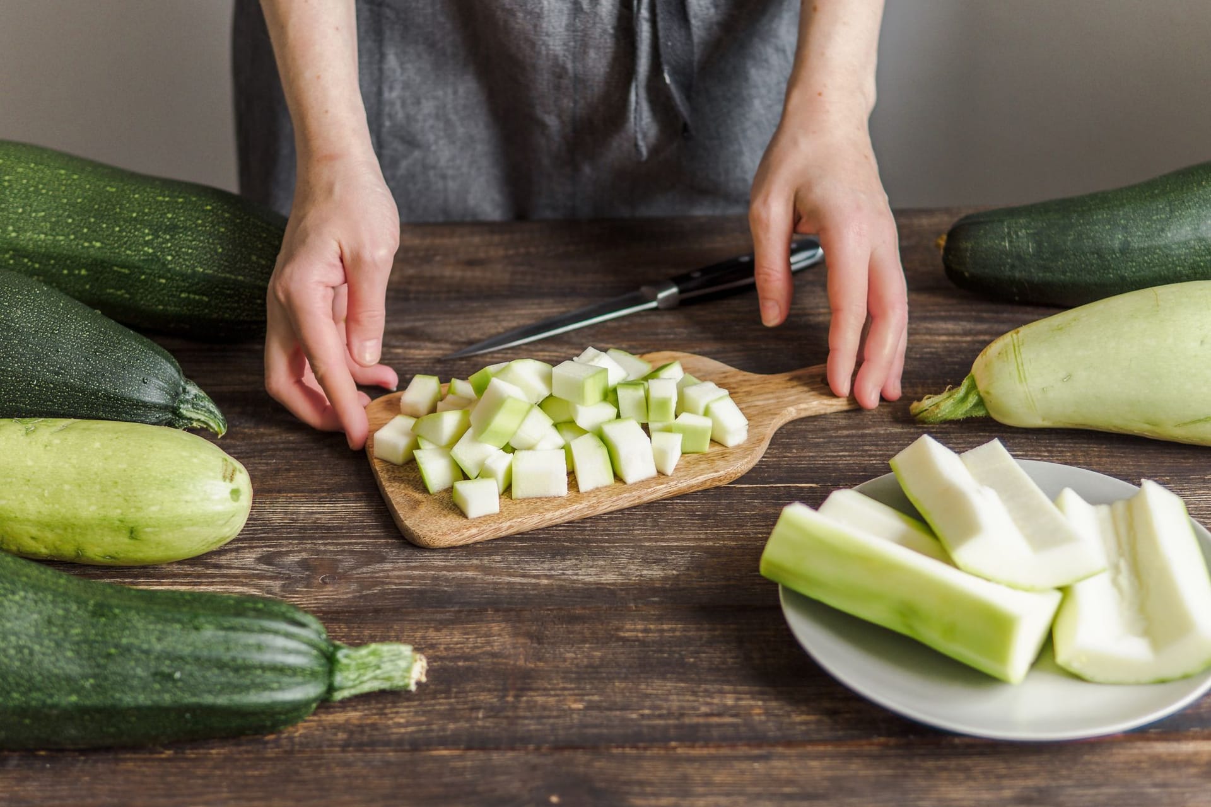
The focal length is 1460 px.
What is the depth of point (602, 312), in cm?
90.7
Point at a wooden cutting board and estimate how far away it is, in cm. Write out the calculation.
Pixel: (573, 507)
Edge pixels: (391, 514), (849, 398)
Apparent size = sqrt((849 - 391)^2 + (514 - 398)^2) = 472 px
True size ≈ 24.5 cm
Depth = focal length * true size / apparent size = 1460 * 24.5 / 472 = 75.8 cm
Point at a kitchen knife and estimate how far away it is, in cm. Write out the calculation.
Pixel: (651, 297)
Edge pixels: (451, 355), (821, 249)
Apparent size = sqrt((821 - 451)^2 + (355 - 249)^2) = 385 px
True size ≈ 24.4 cm
Depth = focal length * true size / apparent size = 1460 * 24.4 / 385 = 92.5 cm
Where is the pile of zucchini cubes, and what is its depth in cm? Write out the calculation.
Pixel: (556, 427)
Edge pixels: (374, 446), (738, 409)
Apparent size = sqrt((738 - 374)^2 + (446 - 409)^2) = 366 px
True size ≈ 19.2 cm
Depth = focal length * true size / apparent size = 1460 * 19.2 / 366 = 76.6 cm
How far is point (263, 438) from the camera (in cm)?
80.8
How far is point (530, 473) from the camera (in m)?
0.74
